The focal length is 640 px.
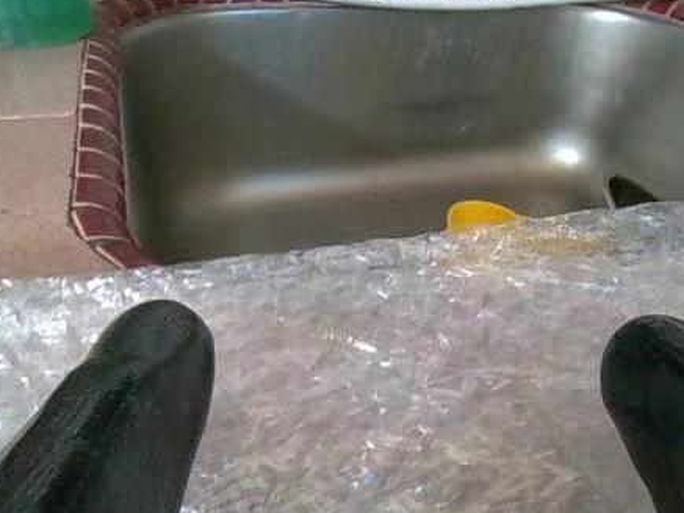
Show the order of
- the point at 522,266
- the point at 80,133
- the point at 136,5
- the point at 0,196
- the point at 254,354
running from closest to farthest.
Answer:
the point at 254,354, the point at 522,266, the point at 0,196, the point at 80,133, the point at 136,5

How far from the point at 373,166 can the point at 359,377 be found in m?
0.393

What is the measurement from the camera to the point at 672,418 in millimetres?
82

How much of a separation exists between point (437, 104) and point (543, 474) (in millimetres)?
412

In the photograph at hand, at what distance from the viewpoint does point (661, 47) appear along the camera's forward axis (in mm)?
455

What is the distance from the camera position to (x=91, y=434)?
65 millimetres

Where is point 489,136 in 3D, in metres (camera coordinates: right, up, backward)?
(0.119, 0.097, -0.514)

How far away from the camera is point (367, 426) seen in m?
0.106

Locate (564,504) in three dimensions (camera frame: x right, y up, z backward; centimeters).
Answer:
(3.6, -4.1, -9.9)

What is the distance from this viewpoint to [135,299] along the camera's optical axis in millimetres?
126

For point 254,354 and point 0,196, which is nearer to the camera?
point 254,354

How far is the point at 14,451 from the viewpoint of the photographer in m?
0.064

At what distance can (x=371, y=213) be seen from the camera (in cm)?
47.5

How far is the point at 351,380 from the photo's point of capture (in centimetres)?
11.3

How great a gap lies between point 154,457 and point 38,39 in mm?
287

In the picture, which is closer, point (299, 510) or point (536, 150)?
point (299, 510)

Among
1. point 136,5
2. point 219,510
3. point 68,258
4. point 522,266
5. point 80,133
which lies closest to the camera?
point 219,510

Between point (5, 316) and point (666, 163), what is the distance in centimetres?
46.4

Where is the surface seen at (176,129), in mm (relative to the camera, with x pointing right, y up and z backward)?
(-105, 79, -406)

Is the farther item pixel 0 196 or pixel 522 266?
pixel 0 196

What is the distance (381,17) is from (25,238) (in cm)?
32.1

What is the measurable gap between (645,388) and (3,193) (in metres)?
0.191

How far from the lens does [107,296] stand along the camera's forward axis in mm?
127
